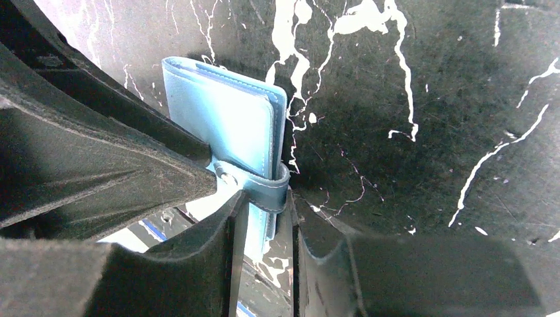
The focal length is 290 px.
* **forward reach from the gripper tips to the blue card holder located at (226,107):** 2 centimetres.
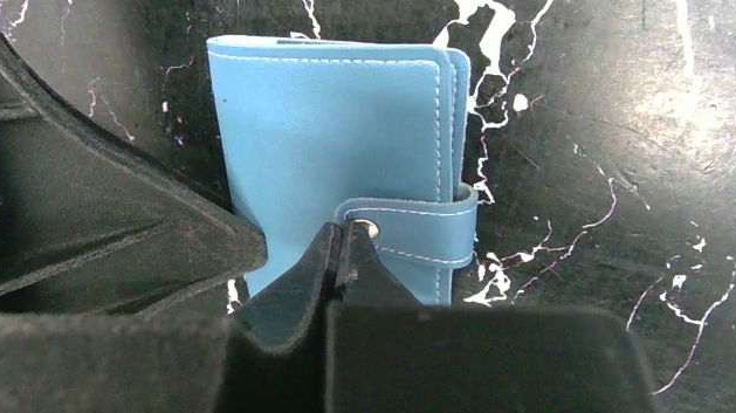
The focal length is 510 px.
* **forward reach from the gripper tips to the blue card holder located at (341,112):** 2 centimetres.
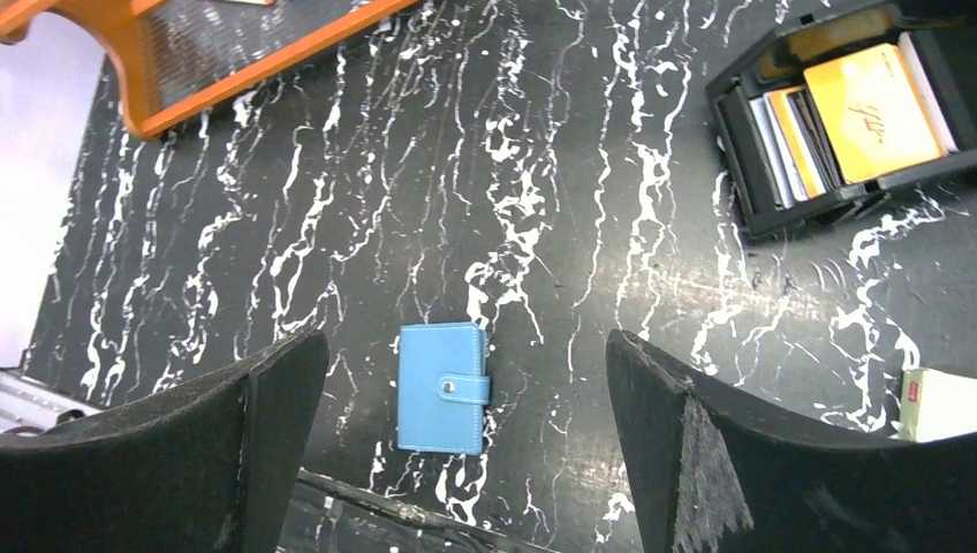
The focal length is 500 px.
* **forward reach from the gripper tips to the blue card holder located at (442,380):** 12 centimetres.
